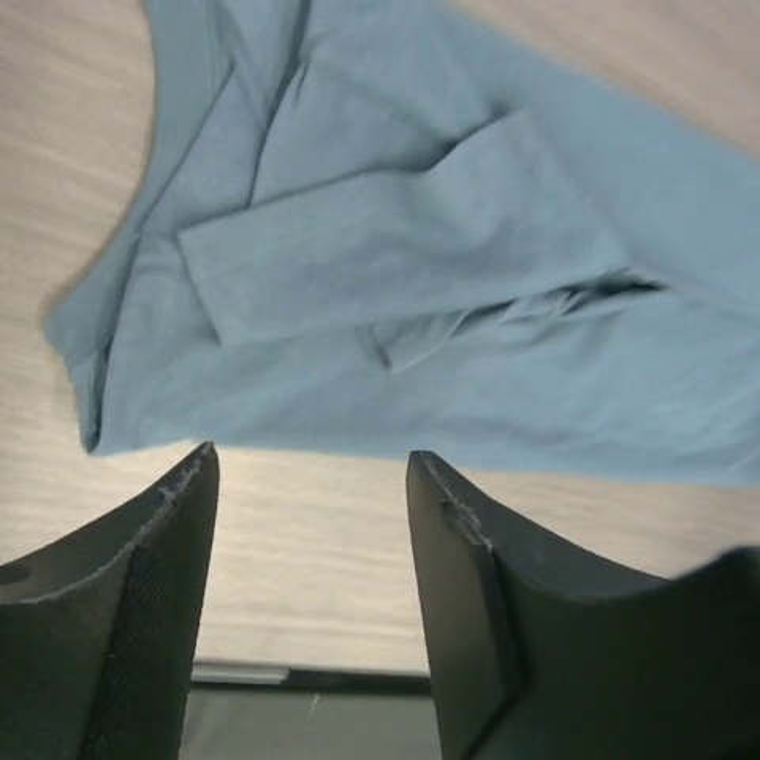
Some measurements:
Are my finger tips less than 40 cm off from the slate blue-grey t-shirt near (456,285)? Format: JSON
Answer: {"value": true}
